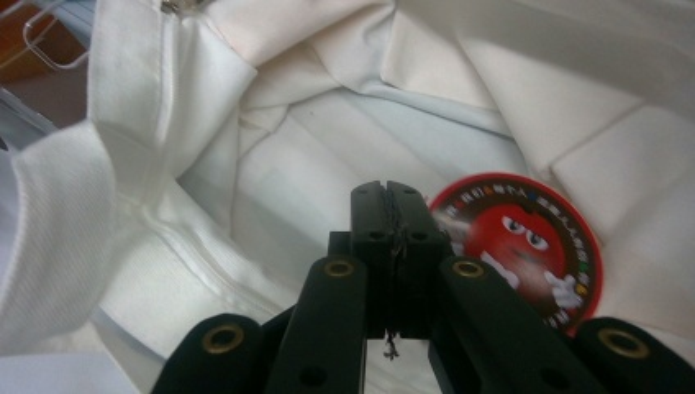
[INFO] measured depth of the round red candy tin at (525,242): 12.4 cm
[INFO] Euclidean distance the round red candy tin at (525,242) to the point at (45,337): 15.7 cm
[INFO] Distance (the point at (323,22), the point at (551,130)): 13.3 cm
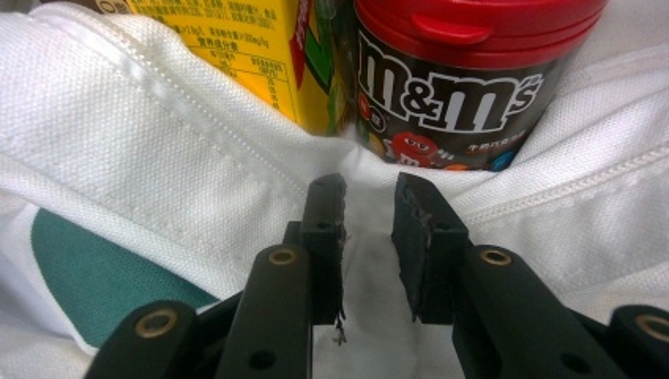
[INFO] measured depth of the white bag at (158,158): 8.7 cm
[INFO] Euclidean distance the yellow carton at (237,40) to the point at (298,116): 2.5 cm
[INFO] Distance (the white bag at (158,158), the point at (458,281)): 7.6 cm
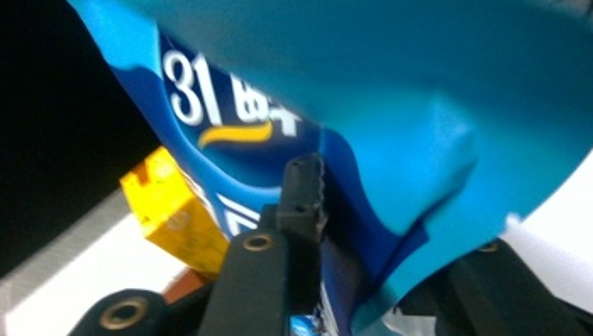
[INFO] measured depth of the yellow drink carton at (171,209): 23.1 cm
[INFO] Euclidean distance the point at (554,287) to the yellow drink carton at (171,209): 24.3 cm
[INFO] Distance (the point at (44,163), the point at (68,117)): 15.7 cm
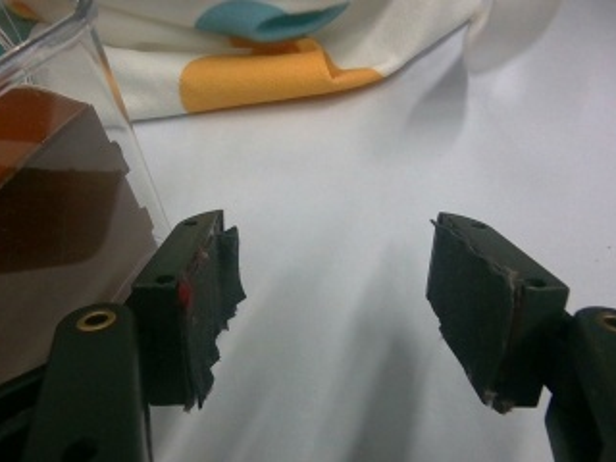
[INFO] measured depth of the point at (337,405): 10.7 cm
[INFO] Euclidean distance the point at (337,405) to the point at (218,414): 3.0 cm
[INFO] Distance (the point at (199,251), the point at (584,158)): 15.7 cm
